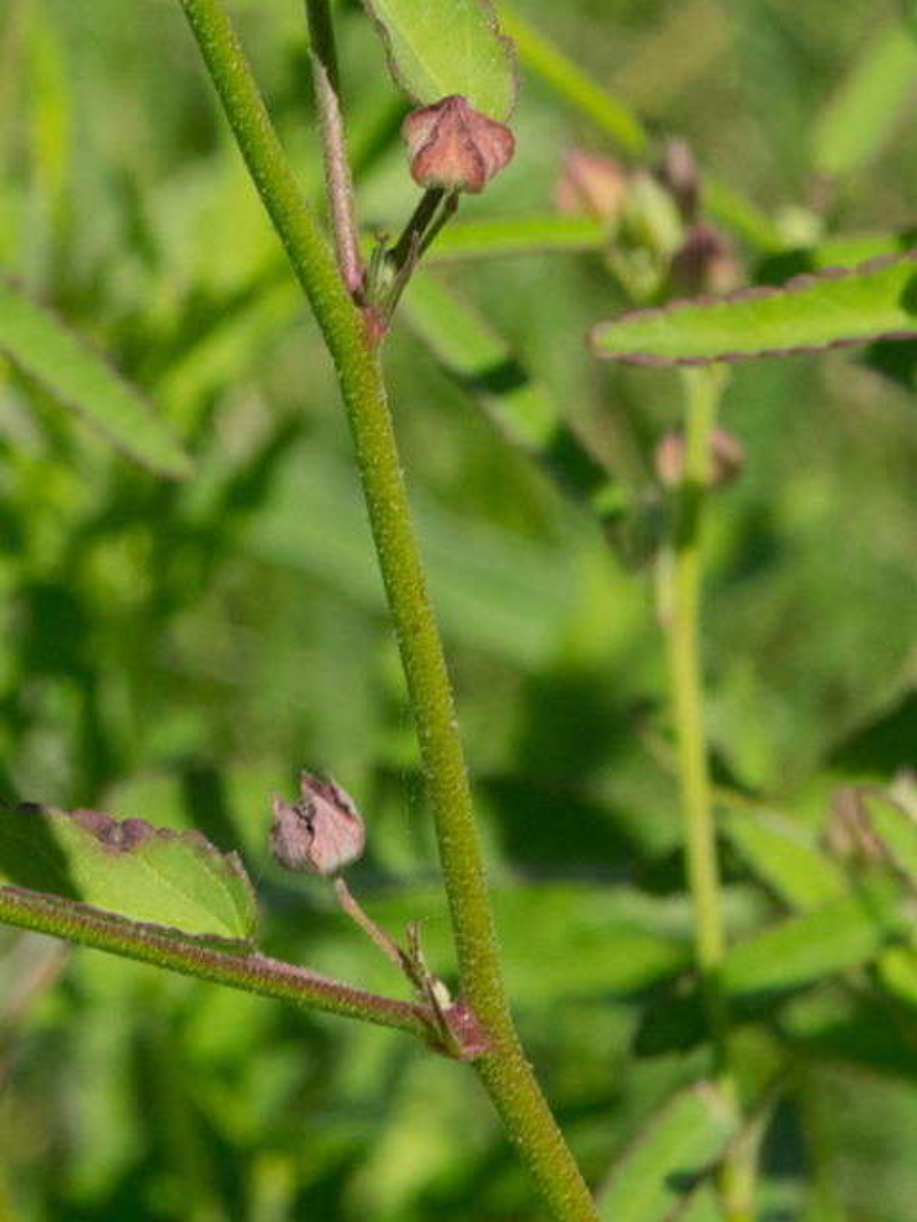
Q1. Distance of the green stem at (690, 711) from the lens?
a: 0.083 metres
b: 0.166 metres
c: 0.041 metres
d: 0.021 metres
A1. b

Q2. What's the range from the camera to the sunlit leaf at (516, 237)?
a: 0.084 metres
b: 0.169 metres
c: 0.041 metres
d: 0.020 metres
A2. b

Q3. quick q: the point at (847, 287) farther from cam than the brown seed capsule at (455, 146)?
a: No
b: Yes
A3. b

Q4. From the camera, how far is the stem with reddish tinge at (369, 925)?
a: 0.074 metres
b: 0.220 metres
c: 0.128 metres
d: 0.381 metres
A4. c

Q5. I need the actual distance from the brown seed capsule at (455, 146) to the point at (788, 1032), not the on-screen one.
a: 0.089 metres
b: 0.022 metres
c: 0.056 metres
d: 0.035 metres
A5. a

